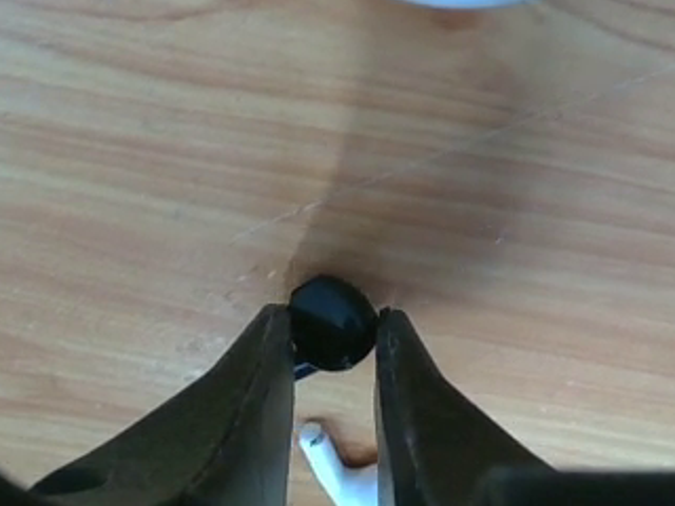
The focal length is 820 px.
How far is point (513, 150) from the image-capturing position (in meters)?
0.129

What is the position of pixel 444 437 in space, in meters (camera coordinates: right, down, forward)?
(0.012, 0.020, 0.089)

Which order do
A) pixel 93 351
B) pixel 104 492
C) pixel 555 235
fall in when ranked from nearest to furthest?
pixel 104 492 < pixel 555 235 < pixel 93 351

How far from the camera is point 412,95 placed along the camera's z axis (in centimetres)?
12.2

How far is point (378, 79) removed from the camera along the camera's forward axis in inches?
4.74

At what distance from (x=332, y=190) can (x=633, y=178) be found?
0.050m

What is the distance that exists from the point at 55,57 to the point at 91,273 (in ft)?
0.150

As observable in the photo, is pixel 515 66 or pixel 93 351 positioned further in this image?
pixel 93 351

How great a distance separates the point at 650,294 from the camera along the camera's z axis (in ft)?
0.498

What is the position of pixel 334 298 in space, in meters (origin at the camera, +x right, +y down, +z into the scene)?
(0.000, 0.008, 0.147)

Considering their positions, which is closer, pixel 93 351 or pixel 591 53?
pixel 591 53

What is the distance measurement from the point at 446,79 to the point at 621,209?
4.1 cm

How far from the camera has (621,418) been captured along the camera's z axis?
18.1 centimetres

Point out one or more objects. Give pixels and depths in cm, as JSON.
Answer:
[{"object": "small black earbud", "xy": [332, 321], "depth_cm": 14.7}, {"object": "white earbud", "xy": [342, 477], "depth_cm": 19.1}]

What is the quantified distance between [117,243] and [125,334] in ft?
0.083

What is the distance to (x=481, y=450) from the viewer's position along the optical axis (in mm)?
85

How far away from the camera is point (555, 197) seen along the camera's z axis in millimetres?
136

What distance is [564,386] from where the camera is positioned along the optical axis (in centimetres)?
17.2
